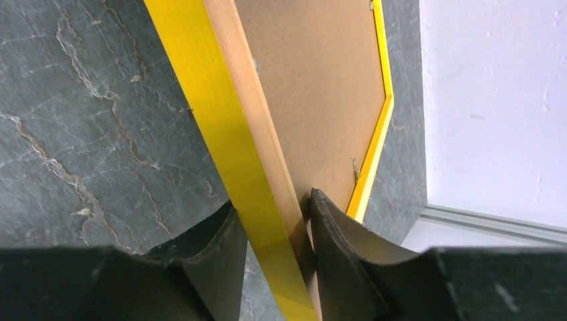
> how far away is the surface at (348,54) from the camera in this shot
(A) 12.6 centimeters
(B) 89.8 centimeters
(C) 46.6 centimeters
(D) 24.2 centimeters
(D)
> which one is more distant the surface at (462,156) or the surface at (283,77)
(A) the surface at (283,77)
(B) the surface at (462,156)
(B)
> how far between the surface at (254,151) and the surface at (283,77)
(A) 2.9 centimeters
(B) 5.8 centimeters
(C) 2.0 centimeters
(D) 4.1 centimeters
(B)
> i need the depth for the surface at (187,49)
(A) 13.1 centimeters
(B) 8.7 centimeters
(B)
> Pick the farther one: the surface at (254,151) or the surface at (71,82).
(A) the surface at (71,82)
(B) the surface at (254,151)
(A)
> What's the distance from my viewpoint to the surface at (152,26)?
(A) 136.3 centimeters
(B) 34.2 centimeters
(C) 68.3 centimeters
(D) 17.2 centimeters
(D)
